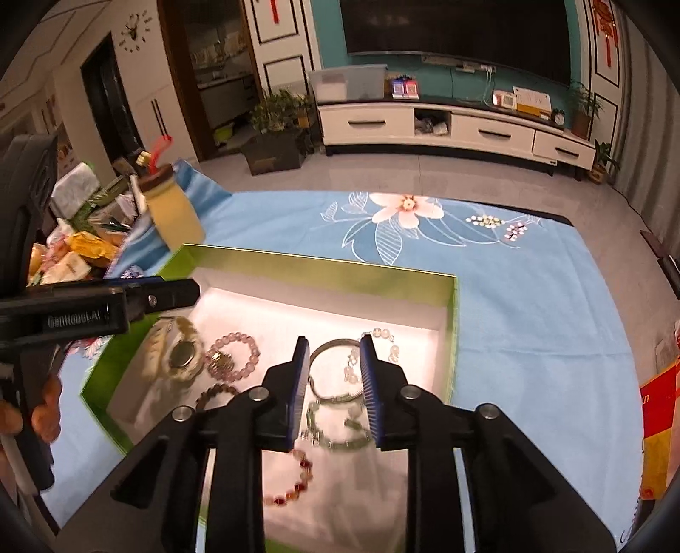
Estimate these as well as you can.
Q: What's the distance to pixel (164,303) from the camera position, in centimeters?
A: 12.8
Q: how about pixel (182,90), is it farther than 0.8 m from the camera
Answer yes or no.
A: yes
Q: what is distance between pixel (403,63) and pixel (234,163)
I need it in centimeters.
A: 157.1
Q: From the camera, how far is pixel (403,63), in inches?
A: 51.7
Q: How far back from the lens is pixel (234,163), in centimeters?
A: 197.1
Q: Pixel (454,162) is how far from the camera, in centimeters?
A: 147.1
